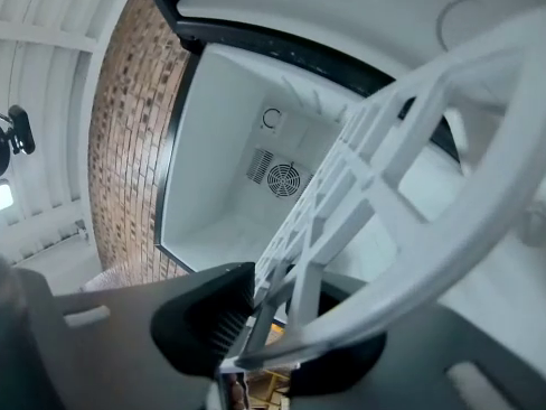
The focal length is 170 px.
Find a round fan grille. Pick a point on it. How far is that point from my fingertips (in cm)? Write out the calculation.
Where the fingertips would meet: at (262, 263), depth ≈ 10.7 cm
Round fan grille: at (283, 179), depth ≈ 41.9 cm
Ahead = object depth - fingertip depth = 41.9 - 10.7 = 31.2 cm
Right of the fingertips ≈ 3.4 cm
Down from the fingertips ≈ -6.3 cm
Total distance = √(ahead² + right² + down²) = √(31.2² + 3.4² + (-6.3)²) = 32.0 cm
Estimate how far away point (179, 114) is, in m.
0.215
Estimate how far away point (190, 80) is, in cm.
19.6
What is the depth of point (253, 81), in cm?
29.3
